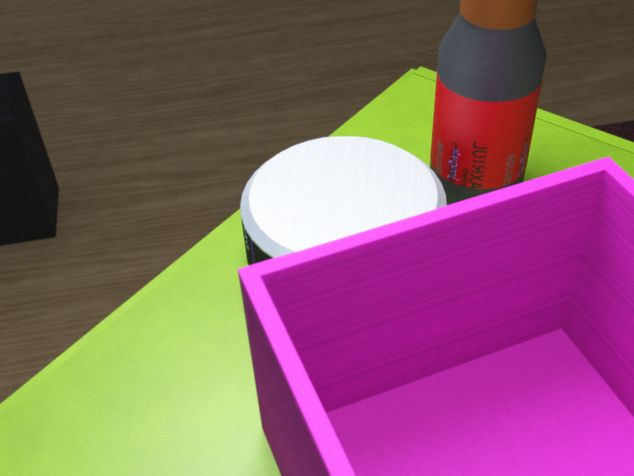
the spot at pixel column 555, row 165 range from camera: 38.7 centimeters.
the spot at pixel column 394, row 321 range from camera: 26.6 centimeters.
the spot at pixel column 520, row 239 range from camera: 26.2 centimeters.
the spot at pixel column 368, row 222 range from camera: 31.1 centimeters.
